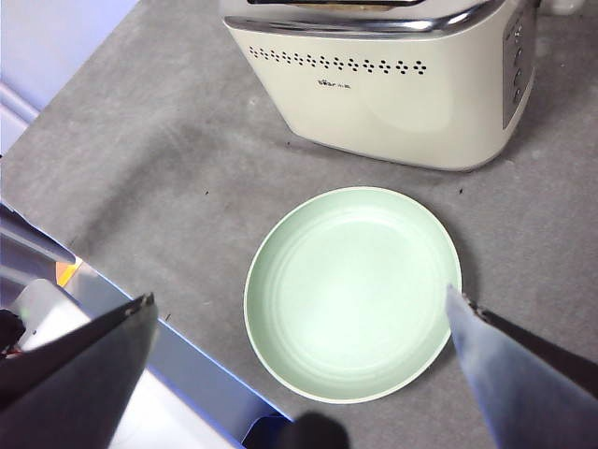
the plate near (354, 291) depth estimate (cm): 39
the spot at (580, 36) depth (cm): 44
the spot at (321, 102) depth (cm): 39
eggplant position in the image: Not in this picture.
